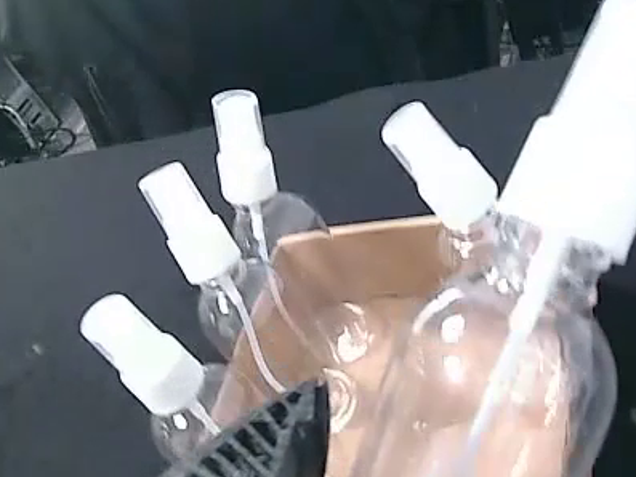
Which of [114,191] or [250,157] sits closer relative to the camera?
[250,157]

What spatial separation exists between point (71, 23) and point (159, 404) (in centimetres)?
52.9

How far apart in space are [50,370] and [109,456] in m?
0.095

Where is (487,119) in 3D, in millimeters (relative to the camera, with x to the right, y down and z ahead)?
(102, -72, 434)

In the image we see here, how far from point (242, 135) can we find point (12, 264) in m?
0.341

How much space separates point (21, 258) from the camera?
0.571 m

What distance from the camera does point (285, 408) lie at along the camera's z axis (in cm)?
12.4

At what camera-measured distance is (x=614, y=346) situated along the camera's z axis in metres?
0.303

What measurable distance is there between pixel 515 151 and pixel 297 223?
0.155m

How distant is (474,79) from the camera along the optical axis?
467 millimetres

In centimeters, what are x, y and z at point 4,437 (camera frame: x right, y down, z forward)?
(-18.5, 11.9, 44.6)

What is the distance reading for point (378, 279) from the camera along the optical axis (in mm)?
361

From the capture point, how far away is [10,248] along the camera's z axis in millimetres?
587

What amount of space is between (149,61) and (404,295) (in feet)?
1.427

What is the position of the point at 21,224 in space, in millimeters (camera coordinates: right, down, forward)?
(-234, -10, 604)

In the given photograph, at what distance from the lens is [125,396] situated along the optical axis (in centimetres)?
42.2

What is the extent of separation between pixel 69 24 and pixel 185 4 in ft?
0.339

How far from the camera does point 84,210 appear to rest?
1.891 ft

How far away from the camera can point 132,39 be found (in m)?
0.687
